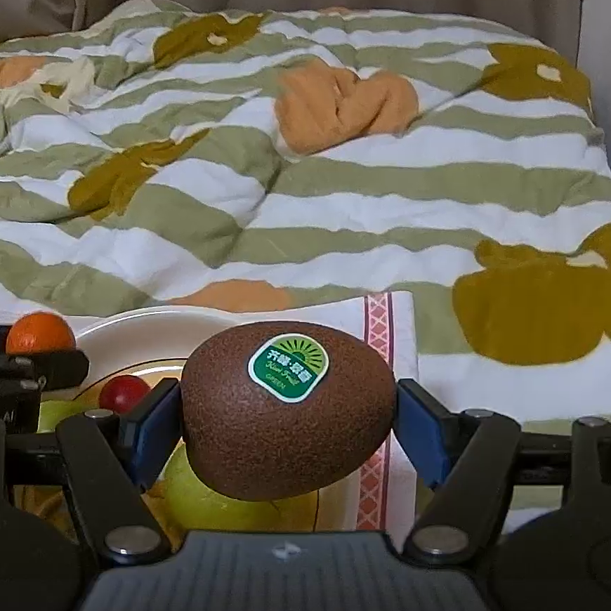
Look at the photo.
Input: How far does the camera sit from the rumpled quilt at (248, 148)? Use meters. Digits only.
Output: 0.693
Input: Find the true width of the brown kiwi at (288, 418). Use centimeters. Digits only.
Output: 5.2
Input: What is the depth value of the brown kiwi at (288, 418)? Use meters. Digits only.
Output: 0.114
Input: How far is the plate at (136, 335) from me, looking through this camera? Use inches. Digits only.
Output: 11.5
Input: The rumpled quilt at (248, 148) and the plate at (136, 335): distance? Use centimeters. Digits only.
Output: 44.9
